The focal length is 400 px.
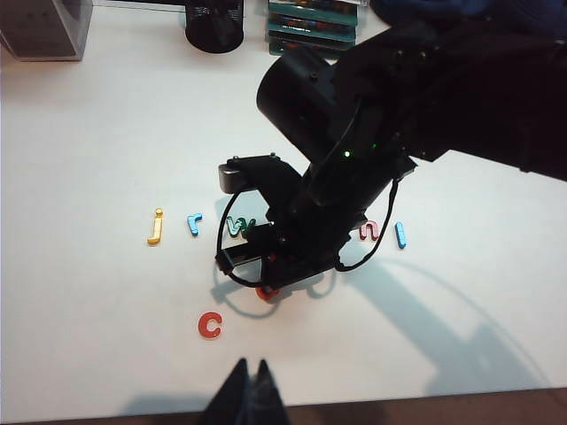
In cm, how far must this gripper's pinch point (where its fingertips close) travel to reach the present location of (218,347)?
30.4

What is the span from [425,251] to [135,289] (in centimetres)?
31.6

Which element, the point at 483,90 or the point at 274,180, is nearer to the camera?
the point at 483,90

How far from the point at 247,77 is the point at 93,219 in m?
0.279

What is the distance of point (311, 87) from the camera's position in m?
0.254

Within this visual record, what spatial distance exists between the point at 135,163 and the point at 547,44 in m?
0.415

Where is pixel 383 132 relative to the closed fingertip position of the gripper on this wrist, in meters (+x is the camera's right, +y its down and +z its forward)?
(0.057, -0.080, 0.115)

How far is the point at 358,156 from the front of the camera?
232 millimetres

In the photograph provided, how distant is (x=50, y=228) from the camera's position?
41.6 centimetres

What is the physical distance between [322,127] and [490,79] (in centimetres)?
10.8

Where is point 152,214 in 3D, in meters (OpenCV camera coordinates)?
(-0.150, 0.001, 0.438)

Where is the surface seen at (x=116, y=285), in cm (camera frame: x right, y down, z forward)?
(-17.1, 7.1, 39.6)

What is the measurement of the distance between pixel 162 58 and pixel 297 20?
0.649 ft

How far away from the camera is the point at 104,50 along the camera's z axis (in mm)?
548

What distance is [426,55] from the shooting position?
182 millimetres

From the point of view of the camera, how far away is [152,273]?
0.407m

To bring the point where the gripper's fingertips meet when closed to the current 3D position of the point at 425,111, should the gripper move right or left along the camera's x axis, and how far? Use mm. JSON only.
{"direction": "right", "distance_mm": 72}

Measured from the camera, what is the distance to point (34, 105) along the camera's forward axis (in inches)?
19.20

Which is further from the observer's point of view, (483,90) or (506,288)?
(506,288)

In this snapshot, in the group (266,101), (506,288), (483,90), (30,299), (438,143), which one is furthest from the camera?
(506,288)

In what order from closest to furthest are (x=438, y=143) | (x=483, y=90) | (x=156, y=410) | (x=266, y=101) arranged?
(x=483, y=90)
(x=438, y=143)
(x=266, y=101)
(x=156, y=410)

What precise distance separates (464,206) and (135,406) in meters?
0.419

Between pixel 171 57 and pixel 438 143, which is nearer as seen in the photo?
pixel 438 143

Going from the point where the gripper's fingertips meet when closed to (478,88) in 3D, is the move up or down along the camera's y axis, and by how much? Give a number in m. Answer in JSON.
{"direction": "up", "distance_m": 0.090}

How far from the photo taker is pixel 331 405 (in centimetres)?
36.8

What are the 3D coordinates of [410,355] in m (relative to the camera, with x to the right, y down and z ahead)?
(0.119, 0.141, 0.401)

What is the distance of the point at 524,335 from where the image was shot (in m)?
0.427
